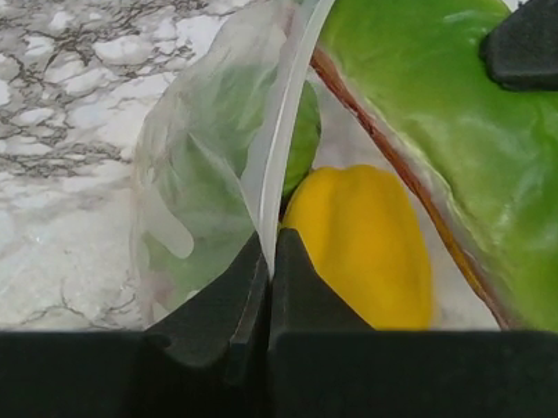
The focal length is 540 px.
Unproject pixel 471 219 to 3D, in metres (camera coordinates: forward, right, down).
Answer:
(0.115, 0.042, 0.002)

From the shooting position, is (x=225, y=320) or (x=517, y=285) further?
(x=517, y=285)

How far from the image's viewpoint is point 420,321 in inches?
9.05

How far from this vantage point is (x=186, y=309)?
91 mm

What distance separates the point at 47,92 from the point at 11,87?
0.075ft

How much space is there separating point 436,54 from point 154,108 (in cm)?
28.1

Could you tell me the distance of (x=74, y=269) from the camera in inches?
13.77

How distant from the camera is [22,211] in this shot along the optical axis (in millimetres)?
351

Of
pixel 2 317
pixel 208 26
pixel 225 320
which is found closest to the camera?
pixel 225 320

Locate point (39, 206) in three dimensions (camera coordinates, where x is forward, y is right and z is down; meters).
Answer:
(0.353, -0.153, -0.002)

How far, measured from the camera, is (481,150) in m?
0.115

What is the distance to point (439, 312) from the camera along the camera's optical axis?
383mm

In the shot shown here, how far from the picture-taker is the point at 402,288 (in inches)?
8.97

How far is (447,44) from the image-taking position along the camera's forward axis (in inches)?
4.76

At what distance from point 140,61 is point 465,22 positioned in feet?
0.990

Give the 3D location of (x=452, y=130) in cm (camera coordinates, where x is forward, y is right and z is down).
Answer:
(11.6, 3.8, -1.7)

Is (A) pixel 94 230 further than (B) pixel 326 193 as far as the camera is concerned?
Yes

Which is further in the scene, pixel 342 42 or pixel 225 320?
pixel 342 42

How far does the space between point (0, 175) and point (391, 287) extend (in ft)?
0.864

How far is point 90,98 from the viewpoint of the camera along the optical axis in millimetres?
371

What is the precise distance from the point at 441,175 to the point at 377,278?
0.115 meters

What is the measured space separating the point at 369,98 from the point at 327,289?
0.049 m

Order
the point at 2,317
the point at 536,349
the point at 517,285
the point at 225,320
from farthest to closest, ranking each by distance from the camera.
1. the point at 2,317
2. the point at 517,285
3. the point at 225,320
4. the point at 536,349
